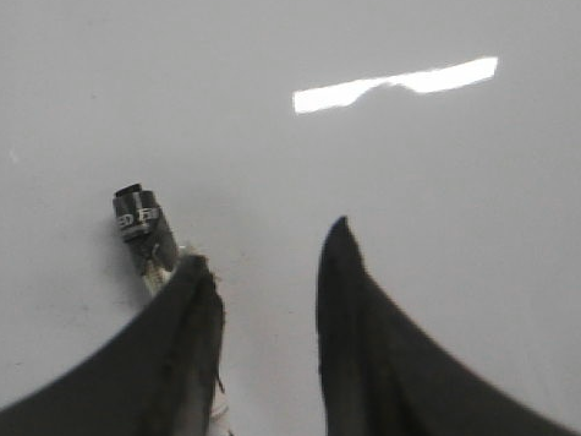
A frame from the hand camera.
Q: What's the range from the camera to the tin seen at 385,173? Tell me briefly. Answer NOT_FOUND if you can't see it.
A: NOT_FOUND
